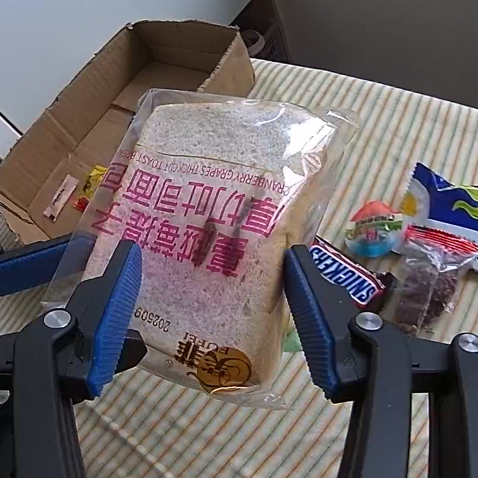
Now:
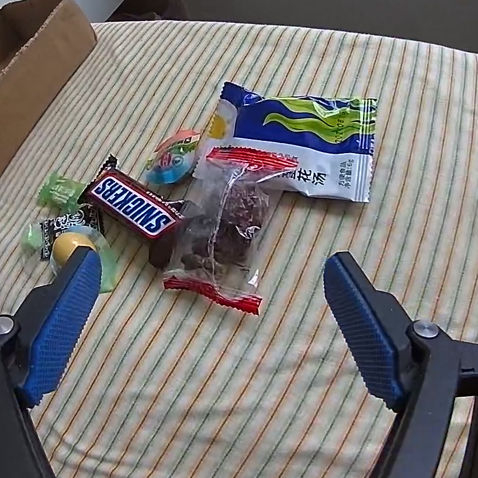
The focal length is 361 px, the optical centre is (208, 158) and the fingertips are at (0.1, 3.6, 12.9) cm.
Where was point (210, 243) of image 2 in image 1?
[421, 316]
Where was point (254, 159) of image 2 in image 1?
[446, 241]
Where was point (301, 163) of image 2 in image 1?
out of view
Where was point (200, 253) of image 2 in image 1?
[408, 322]
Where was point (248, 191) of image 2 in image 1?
[451, 273]
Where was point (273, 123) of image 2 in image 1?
[459, 210]
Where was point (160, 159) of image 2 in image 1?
[365, 232]
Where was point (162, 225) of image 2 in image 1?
[370, 295]
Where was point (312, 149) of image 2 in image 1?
out of view
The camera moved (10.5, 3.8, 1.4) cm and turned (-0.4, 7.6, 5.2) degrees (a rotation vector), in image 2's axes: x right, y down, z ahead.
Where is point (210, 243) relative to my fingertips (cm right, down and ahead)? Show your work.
Match in image 1: (421, 316)
Lens distortion: too large to triangulate
Depth ≈ 16.6 cm
Right of the camera = (x - centre x) · depth / focal length = (210 - 208) · 16.6 / 361 = 0.1 cm
Down from the camera = (y - centre y) · depth / focal length = (243 - 158) · 16.6 / 361 = 3.9 cm
Offset = (right, down, depth) - fingertips = (0.1, 3.9, 16.6) - (0.1, 3.6, 12.9) = (0.0, 0.3, 3.7) cm
Between the fingers? no
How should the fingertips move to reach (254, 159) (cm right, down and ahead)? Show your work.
Match in image 1: (446, 241)
Lens distortion: too large to triangulate
Depth ≈ 19.0 cm
Right of the camera = (x - centre x) · depth / focal length = (254 - 208) · 19.0 / 361 = 2.4 cm
Down from the camera = (y - centre y) · depth / focal length = (159 - 158) · 19.0 / 361 = 0.1 cm
Offset = (right, down, depth) - fingertips = (2.4, 0.1, 19.0) - (0.1, 3.6, 12.9) = (2.3, -3.5, 6.1) cm
Between the fingers? no
